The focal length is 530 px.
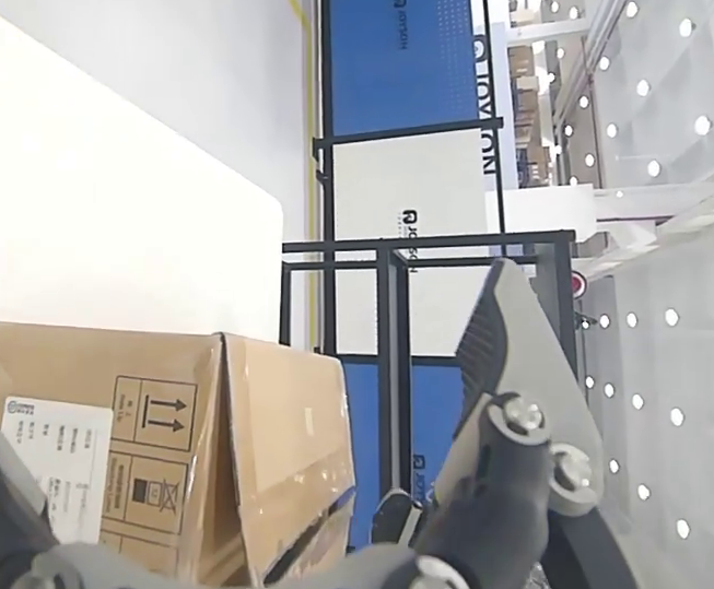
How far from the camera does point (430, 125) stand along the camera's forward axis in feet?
10.890

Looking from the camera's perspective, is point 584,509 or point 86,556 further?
point 584,509

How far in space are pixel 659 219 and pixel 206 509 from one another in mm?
5394

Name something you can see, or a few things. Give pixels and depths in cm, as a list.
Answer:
- box [161, 447]: 23.8 cm

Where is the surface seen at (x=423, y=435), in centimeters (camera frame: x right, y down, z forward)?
(36.2, 79.1, 317.7)

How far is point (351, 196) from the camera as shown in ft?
11.103

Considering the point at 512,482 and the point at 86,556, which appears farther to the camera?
the point at 512,482

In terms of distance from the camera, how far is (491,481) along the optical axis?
3.33 inches

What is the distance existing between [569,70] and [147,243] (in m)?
5.573

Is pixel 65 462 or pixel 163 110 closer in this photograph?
pixel 65 462

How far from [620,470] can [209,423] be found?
253.41 inches

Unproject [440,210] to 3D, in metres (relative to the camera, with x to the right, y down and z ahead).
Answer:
(0.493, -0.510, 3.308)

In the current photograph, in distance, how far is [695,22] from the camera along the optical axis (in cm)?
425.6

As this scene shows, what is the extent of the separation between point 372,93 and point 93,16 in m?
2.355

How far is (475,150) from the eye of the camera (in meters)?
3.296

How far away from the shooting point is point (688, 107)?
15.082ft

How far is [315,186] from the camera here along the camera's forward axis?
3.309 metres

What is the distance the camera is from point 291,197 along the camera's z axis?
291.5 cm
